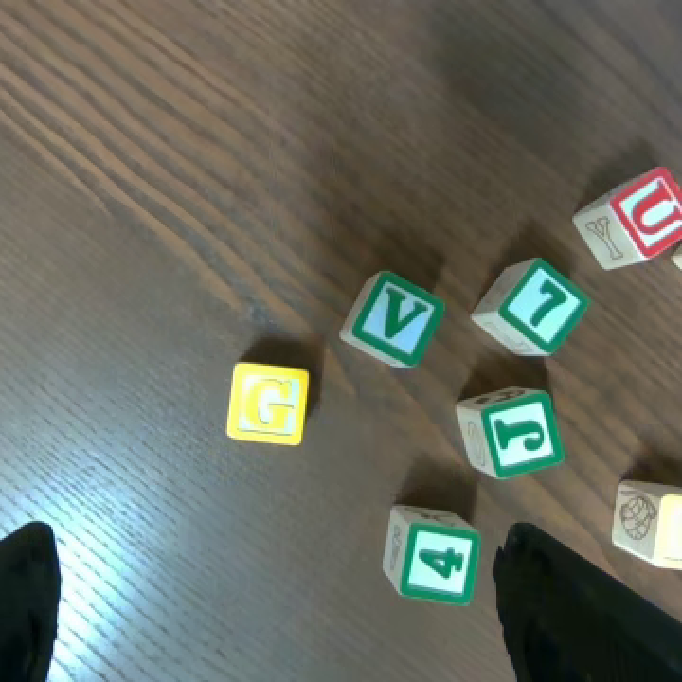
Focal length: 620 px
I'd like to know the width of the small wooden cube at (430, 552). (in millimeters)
38 millimeters
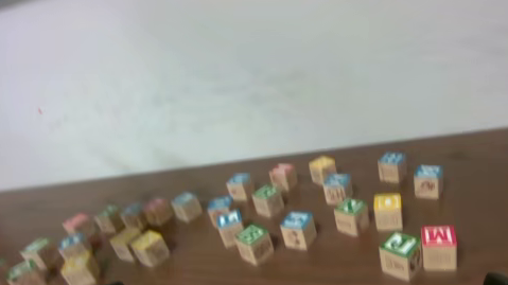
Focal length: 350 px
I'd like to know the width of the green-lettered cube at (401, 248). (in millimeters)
37 millimeters
